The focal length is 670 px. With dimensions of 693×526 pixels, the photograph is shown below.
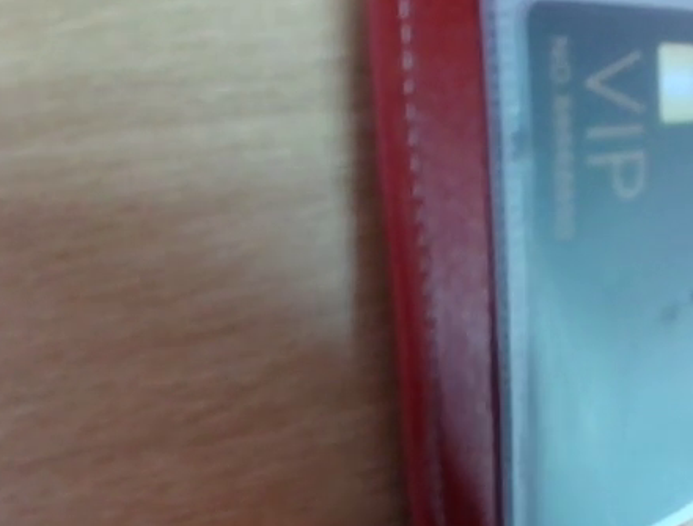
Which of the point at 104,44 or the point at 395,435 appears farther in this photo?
the point at 395,435

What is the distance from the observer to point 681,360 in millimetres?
97

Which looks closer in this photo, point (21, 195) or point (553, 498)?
point (21, 195)

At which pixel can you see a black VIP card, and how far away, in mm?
[645,267], 89 mm

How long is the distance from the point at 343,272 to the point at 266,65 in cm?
2.7

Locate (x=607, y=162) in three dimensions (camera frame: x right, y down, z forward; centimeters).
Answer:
(3.4, -1.3, 8.3)

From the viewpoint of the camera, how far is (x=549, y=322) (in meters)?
0.085

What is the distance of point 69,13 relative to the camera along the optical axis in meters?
0.064

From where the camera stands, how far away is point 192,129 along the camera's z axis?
0.071m

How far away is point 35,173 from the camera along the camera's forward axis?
6.6cm

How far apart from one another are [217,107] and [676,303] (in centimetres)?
7.3

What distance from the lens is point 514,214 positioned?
0.262 ft

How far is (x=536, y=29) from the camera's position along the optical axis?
0.075m

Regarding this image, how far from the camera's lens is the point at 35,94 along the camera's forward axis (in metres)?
0.064

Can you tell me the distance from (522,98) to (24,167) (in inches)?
2.31

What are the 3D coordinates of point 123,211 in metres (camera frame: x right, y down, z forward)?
(-0.025, -0.006, 0.071)

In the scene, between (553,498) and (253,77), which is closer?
(253,77)
